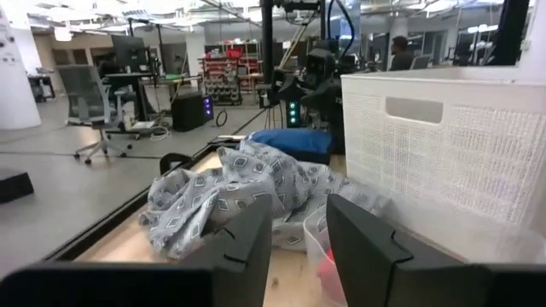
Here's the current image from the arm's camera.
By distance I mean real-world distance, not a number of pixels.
distance from point <356, 183> to point <310, 170>: 73 mm
range point <77, 219> to point <400, 228>: 2639 mm
point <400, 228> depth estimate: 420 mm
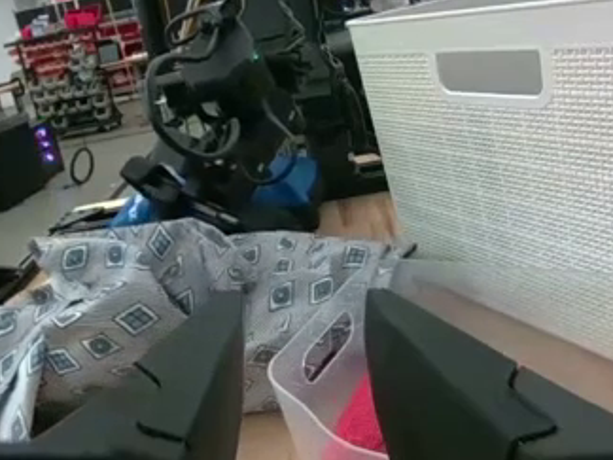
distance from point <443, 292> to point <199, 144>: 249 mm
range point <591, 273> to point <583, 159>: 71 mm
point <610, 29> depth estimate: 296 mm
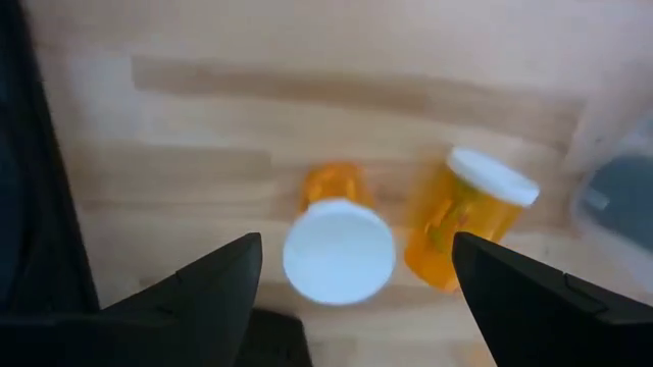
distance from point <37, 120> to point <626, 242>: 306 mm
range point <228, 79> to point <539, 204>: 193 mm
point <539, 204> depth estimate: 200 mm
